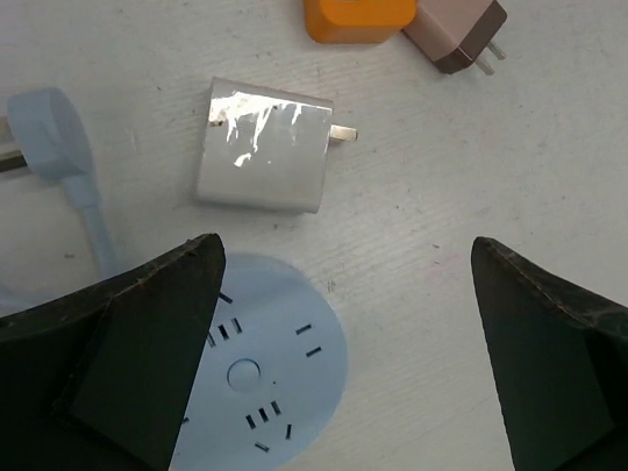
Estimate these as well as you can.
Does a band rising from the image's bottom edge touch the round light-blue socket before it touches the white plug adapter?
Yes
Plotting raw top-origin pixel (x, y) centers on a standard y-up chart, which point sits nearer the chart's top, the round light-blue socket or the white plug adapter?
The round light-blue socket
